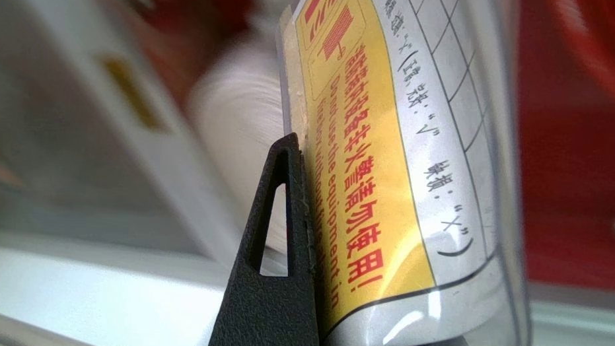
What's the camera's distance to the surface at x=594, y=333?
0.41 m
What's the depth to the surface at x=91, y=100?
0.41 m
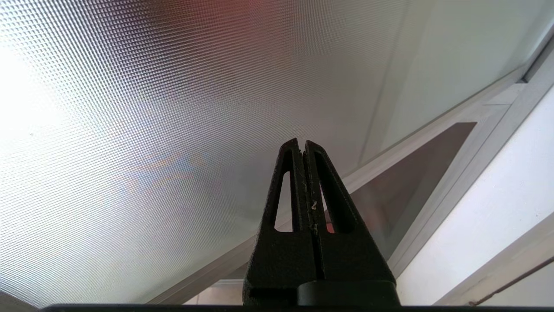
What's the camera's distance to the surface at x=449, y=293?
0.69 m
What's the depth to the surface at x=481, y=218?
0.58 m
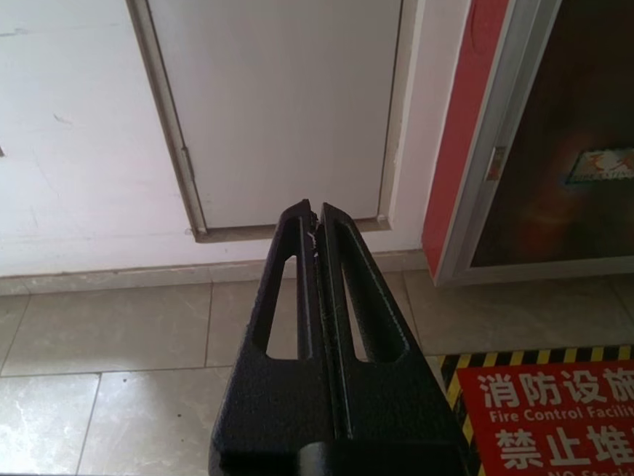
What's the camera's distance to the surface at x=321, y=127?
1.17 m
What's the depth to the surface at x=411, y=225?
1.40 m
